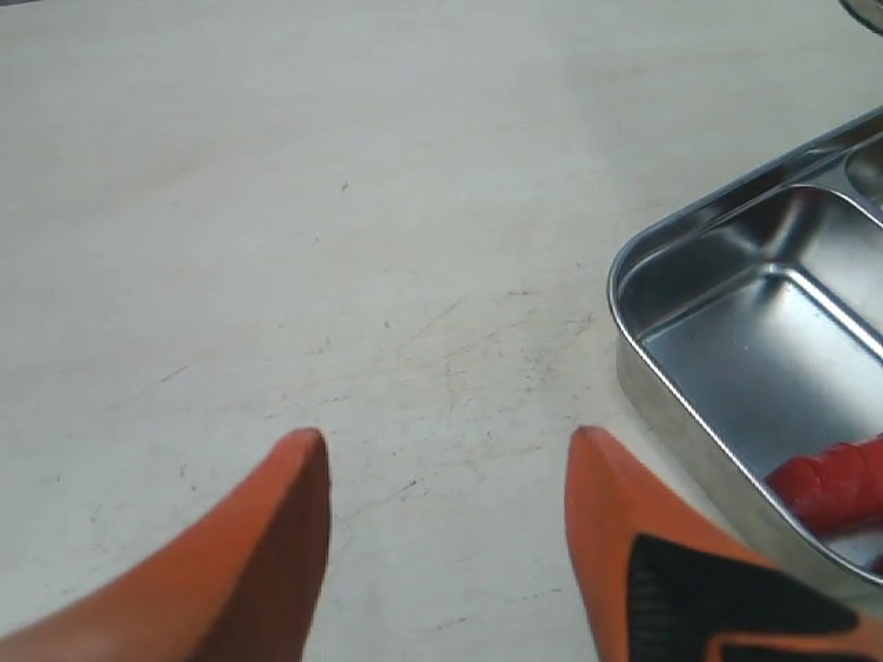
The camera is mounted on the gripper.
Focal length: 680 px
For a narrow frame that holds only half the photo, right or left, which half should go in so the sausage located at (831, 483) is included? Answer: Right
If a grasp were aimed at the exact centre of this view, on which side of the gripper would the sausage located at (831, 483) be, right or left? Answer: Right
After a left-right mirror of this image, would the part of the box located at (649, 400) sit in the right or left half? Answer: Left
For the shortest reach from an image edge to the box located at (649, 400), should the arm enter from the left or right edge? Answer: Right
